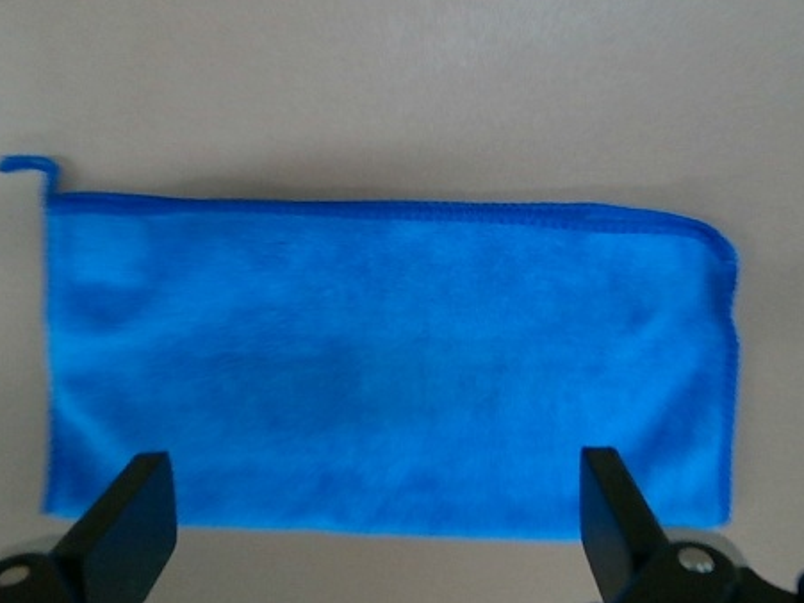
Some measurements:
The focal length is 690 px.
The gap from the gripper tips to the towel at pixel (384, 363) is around 127 mm.
